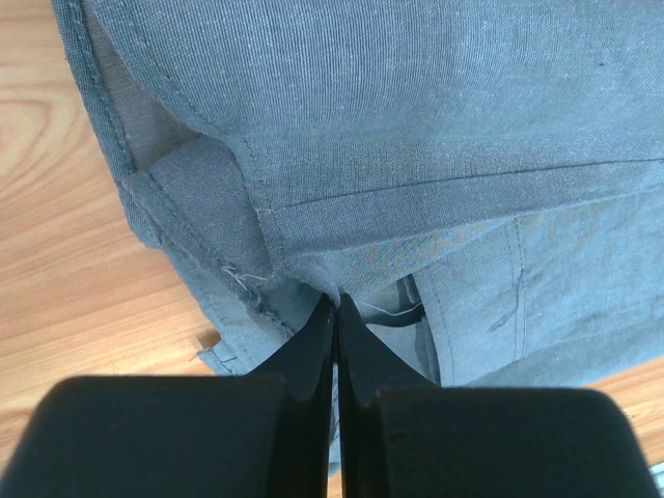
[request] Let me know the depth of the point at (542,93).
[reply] 0.127m
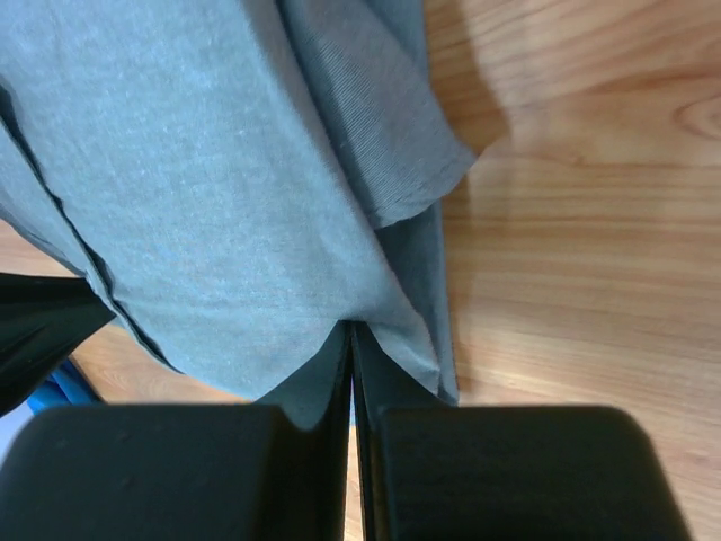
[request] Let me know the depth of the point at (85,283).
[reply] 0.241m
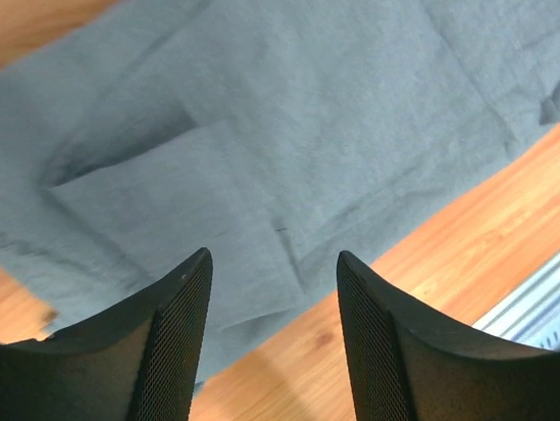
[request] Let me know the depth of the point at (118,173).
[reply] 0.188m
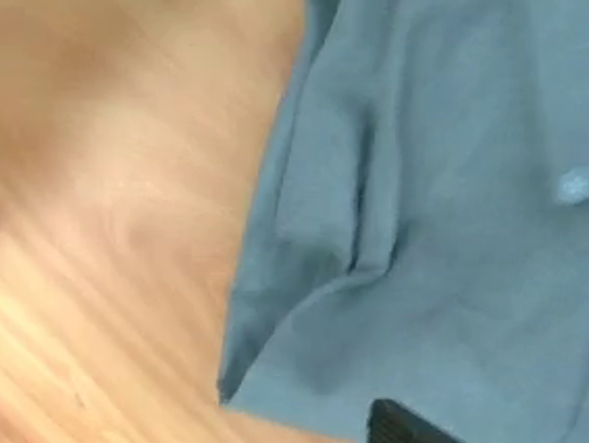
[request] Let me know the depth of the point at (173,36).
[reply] 0.366m
